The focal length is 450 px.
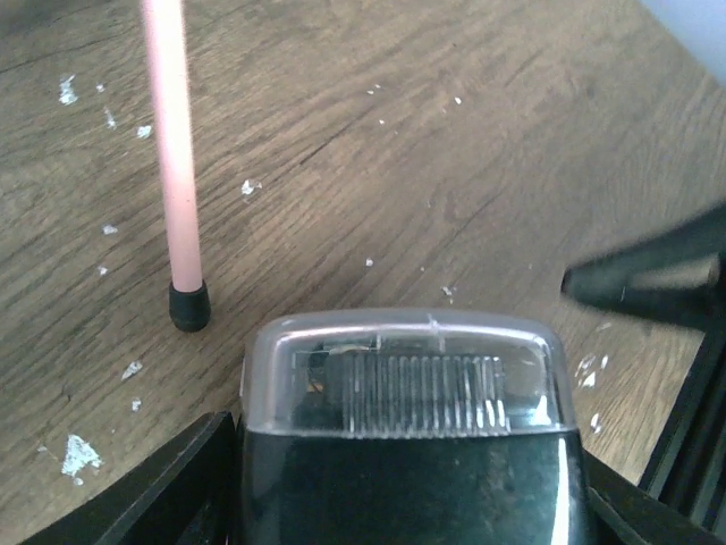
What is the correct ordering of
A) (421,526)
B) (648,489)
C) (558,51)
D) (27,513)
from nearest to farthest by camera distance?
(421,526) → (27,513) → (648,489) → (558,51)

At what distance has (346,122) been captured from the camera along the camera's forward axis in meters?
0.301

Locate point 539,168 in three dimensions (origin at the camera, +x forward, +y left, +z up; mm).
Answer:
(343, -133, 83)

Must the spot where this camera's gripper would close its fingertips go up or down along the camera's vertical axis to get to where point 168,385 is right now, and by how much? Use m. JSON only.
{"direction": "down", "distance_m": 0.020}

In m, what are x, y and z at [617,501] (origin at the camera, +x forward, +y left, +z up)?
(0.063, -0.036, -0.032)

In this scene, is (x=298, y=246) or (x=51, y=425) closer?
(x=51, y=425)

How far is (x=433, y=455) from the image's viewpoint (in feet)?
0.212

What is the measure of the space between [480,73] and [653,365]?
0.258m

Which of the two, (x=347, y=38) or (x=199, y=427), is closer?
(x=199, y=427)

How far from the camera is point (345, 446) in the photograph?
0.065 m

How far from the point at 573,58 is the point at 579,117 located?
0.213 ft

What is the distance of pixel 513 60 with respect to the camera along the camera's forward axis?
14.60 inches

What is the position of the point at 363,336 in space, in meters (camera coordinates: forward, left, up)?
(0.070, 0.001, -0.009)

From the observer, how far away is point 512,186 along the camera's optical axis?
32.9 centimetres

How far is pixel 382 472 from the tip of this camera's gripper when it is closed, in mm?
32

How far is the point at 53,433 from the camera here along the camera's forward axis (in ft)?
0.659

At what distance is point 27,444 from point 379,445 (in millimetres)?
209

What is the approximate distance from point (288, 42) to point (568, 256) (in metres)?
0.252

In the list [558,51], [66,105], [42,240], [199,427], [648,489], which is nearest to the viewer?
[199,427]

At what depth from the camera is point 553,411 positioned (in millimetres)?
68

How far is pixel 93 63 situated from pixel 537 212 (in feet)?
1.005

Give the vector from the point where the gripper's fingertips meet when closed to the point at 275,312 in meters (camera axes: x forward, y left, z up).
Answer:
(0.153, 0.052, 0.014)

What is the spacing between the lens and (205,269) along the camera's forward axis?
0.800 ft

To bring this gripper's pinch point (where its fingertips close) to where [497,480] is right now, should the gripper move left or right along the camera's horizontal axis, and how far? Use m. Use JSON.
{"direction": "right", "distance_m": 0.019}

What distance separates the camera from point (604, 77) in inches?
15.82

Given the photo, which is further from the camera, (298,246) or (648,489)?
(648,489)

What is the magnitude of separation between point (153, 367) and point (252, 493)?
0.581 feet
